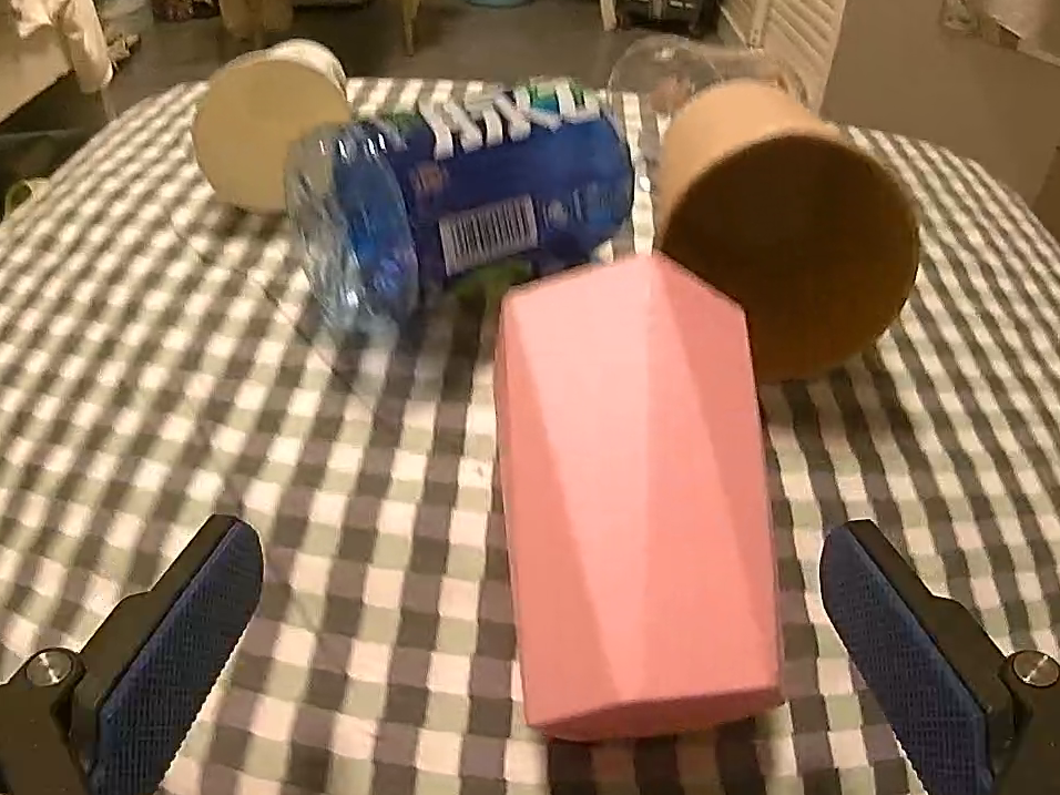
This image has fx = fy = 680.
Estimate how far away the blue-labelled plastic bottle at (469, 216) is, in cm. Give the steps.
Actual size ≈ 6.4 cm
Edge pixels: (433, 104), (492, 288)
Apparent size = √((492 - 433)² + (288 - 104)²) = 193 px
Distance = focal length × actual size / apparent size = 680 × 6.4 / 193 = 22.5 cm
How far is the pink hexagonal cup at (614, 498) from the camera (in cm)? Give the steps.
Actual size ≈ 5.1 cm
Edge pixels: (503, 510), (765, 483)
Apparent size = √((765 - 503)² + (510 - 483)²) = 263 px
Distance = focal length × actual size / apparent size = 680 × 5.1 / 263 = 13.2 cm
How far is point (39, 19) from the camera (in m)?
1.038
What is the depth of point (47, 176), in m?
1.312
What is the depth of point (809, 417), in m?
0.211
